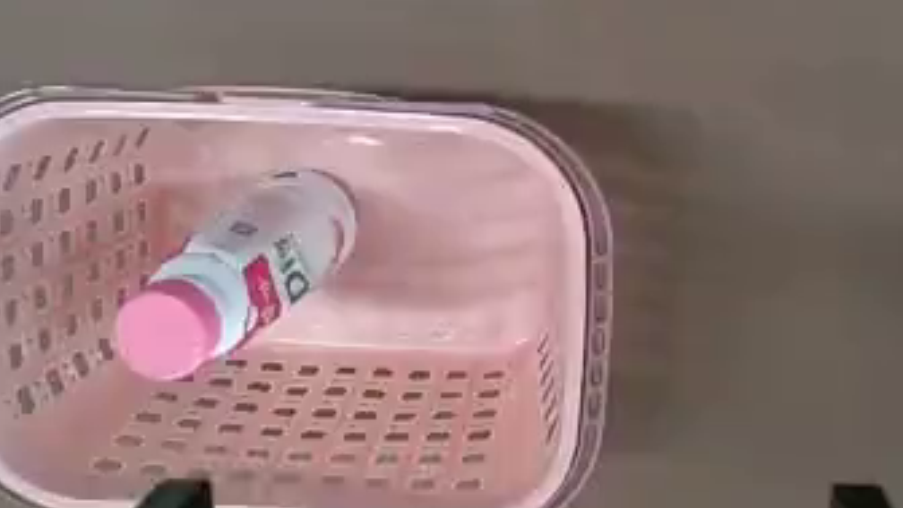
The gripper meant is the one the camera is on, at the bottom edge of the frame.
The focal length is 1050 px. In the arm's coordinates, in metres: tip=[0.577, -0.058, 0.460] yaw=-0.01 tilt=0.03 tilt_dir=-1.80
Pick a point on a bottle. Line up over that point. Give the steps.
Bottle: at (286, 237)
Spot straight below the gripper: (581, 174)
Error right in the image: about -0.146 m
Error up in the image: about -0.041 m
Image right, in the arm's axes = (cos(yaw), sin(yaw)) = (cos(-0.01), sin(-0.01)) = (1.000, -0.010)
Image up, in the arm's axes = (-sin(yaw), cos(yaw)) = (0.010, 1.000)
Move = error right * image right + error up * image up = -0.146 * (1.000, -0.010) + (-0.041) * (0.010, 1.000) = (-0.146, -0.040) m
Target = tip + move = (0.577, -0.058) + (-0.146, -0.040) = (0.431, -0.098) m
Length of the move = sqrt((-0.146)^2 + (-0.040)^2) = 0.151 m
Lined up to begin with (within 0.02 m)? 0.151 >= 0.02, so no
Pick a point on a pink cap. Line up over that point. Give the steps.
Pink cap: at (165, 326)
Spot straight below the gripper: (581, 174)
Error right in the image: about -0.167 m
Error up in the image: about -0.057 m
Image right, in the arm's axes = (cos(yaw), sin(yaw)) = (cos(-0.01), sin(-0.01)) = (1.000, -0.010)
Image up, in the arm's axes = (-sin(yaw), cos(yaw)) = (0.010, 1.000)
Move = error right * image right + error up * image up = -0.167 * (1.000, -0.010) + (-0.057) * (0.010, 1.000) = (-0.168, -0.055) m
Target = tip + move = (0.577, -0.058) + (-0.168, -0.055) = (0.409, -0.113) m
Length of the move = sqrt((-0.168)^2 + (-0.055)^2) = 0.177 m
Lined up to begin with (within 0.02 m)? 0.177 >= 0.02, so no
